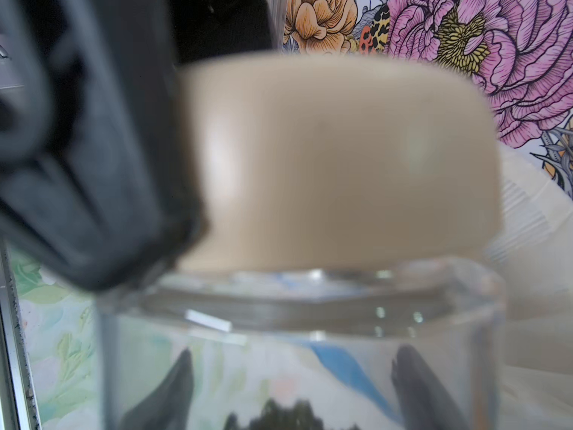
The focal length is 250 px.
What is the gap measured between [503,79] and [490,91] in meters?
0.02

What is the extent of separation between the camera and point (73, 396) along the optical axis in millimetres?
333

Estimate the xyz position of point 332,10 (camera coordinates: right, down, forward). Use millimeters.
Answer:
(104, -419, 578)

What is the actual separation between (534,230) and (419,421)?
0.28 meters

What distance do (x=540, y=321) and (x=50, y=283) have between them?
616mm

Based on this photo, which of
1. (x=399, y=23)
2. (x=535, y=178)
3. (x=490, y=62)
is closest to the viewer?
(x=535, y=178)

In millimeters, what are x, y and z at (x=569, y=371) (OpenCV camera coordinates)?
(193, 99, 160)

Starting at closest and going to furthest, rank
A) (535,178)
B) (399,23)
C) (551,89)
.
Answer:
1. (535,178)
2. (551,89)
3. (399,23)

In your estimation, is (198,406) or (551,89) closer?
(198,406)

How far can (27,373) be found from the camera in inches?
13.36

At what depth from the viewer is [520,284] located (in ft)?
0.80

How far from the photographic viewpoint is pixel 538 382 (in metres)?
0.15

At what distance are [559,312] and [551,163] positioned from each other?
10.62 inches

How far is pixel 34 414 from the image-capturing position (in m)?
0.32

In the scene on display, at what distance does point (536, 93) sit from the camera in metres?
0.35

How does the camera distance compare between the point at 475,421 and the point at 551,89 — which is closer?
the point at 475,421

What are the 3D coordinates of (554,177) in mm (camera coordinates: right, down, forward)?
(394, -51, 361)

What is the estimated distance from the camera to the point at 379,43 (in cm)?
51.2

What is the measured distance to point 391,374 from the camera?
18.1 cm

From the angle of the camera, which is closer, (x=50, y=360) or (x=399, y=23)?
(x=50, y=360)

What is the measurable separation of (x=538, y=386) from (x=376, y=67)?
0.21m

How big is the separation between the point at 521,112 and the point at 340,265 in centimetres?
47.9

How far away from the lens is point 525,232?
0.26 metres
